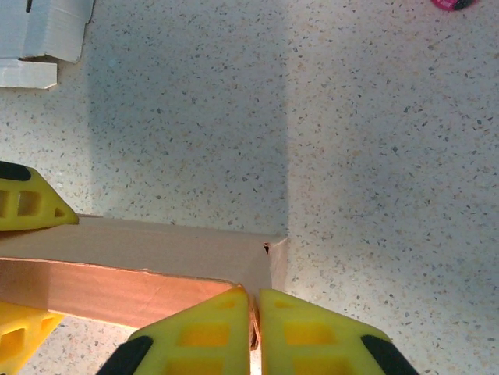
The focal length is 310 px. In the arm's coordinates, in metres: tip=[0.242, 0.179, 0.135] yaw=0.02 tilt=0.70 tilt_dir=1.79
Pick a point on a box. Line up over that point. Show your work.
Box: at (154, 258)
Where the gripper would land: (284, 280)
Error right in the image ≈ -0.038 m
Error up in the image ≈ 0.014 m
Image right, in the arm's axes = (cos(yaw), sin(yaw)) = (cos(0.02), sin(0.02)) = (1.000, 0.020)
Image up, in the arm's axes = (-sin(yaw), cos(yaw)) = (-0.020, 1.000)
Move = error right * image right + error up * image up = -0.038 * (1.000, 0.020) + 0.014 * (-0.020, 1.000) = (-0.038, 0.013) m
Goal = tip + move = (0.242, 0.179) + (-0.038, 0.013) = (0.204, 0.192) m
Distance to move = sqrt((-0.038)^2 + 0.013^2) = 0.040 m
Lined up before the move (within 0.02 m)? 0.040 >= 0.02, so no
